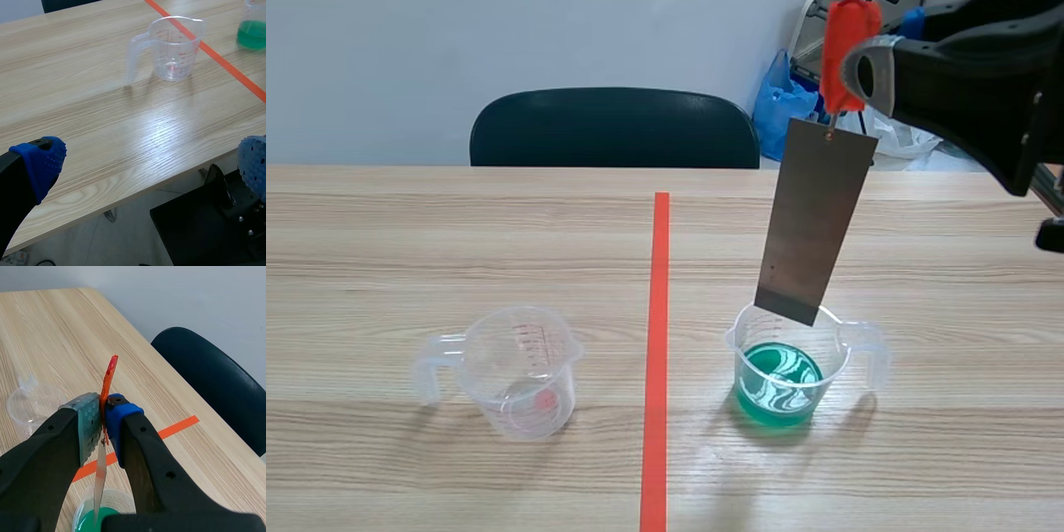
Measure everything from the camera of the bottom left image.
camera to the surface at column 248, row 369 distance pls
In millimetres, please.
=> around 1143 millimetres
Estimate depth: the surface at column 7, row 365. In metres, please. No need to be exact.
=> around 0.52 metres
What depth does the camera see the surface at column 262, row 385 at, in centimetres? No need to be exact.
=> around 122 centimetres
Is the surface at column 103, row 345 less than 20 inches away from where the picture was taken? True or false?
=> false
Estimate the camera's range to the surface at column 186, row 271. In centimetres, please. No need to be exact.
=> around 82 centimetres
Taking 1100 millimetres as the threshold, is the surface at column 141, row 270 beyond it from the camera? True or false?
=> false
